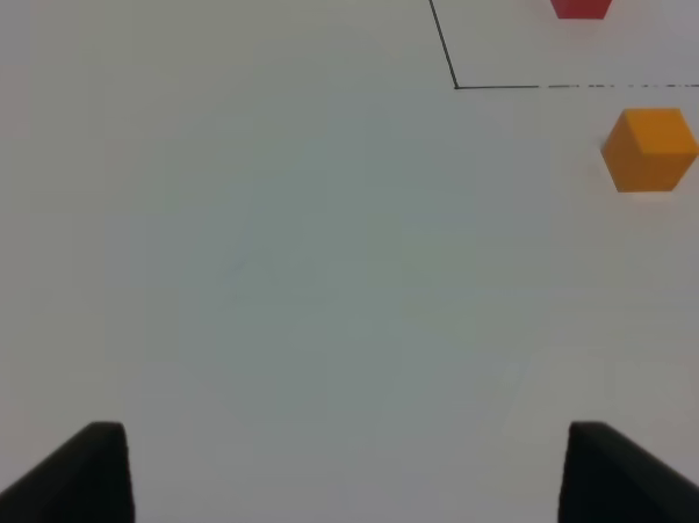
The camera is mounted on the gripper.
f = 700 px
Query: Which way is the orange block from the fingertips, left or right, and how far?
Result: 20.4 centimetres right
Query: How far ahead, along the approach direction, is the orange block from the gripper fingers?
Result: 35.2 centimetres
